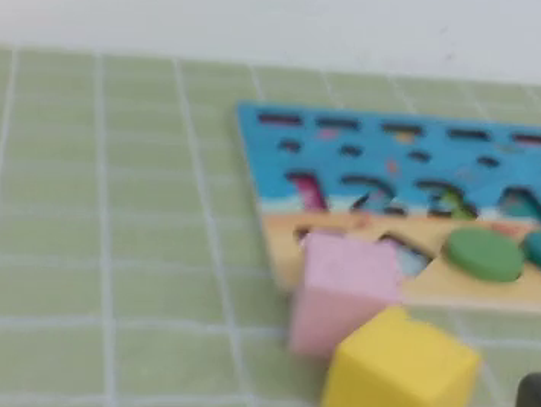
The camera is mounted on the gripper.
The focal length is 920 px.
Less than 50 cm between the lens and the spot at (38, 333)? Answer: Yes.
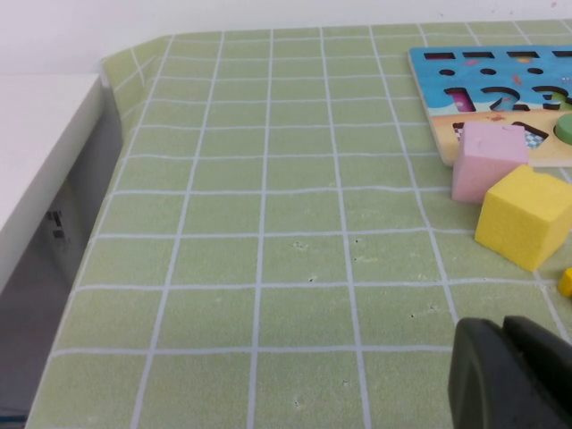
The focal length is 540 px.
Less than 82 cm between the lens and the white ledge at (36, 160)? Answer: Yes.
